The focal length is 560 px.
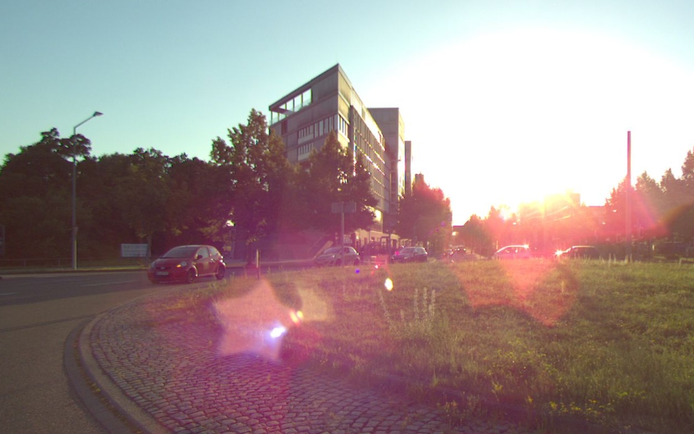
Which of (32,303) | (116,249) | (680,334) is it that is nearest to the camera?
(680,334)

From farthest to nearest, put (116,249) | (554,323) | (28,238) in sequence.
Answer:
(116,249) → (28,238) → (554,323)

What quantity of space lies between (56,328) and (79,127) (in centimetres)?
3338

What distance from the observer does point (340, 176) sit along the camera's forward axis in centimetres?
5422

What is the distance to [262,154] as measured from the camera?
165ft

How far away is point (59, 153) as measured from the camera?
74.4m

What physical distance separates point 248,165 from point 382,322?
4504cm

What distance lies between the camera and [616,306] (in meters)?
9.48

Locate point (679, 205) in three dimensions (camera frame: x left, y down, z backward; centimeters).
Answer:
(-4157, -151, -6568)

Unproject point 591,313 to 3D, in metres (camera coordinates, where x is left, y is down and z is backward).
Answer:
(-3.91, 1.50, -8.54)

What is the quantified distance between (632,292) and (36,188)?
65.1 meters

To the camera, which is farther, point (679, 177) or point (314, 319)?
point (679, 177)

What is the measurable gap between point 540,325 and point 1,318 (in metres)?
10.9

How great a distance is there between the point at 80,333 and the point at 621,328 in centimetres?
846

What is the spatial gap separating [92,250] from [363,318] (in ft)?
197

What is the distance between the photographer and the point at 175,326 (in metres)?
9.78

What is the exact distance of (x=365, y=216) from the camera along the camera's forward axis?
55.8m

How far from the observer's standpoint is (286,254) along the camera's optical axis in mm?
76624

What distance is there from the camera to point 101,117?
3962 cm

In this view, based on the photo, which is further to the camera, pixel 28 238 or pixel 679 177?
pixel 679 177

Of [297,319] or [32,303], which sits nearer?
[297,319]

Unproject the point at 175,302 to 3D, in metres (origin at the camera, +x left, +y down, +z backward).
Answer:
(4.07, 2.01, -13.99)

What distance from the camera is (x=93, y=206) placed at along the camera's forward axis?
2675 inches
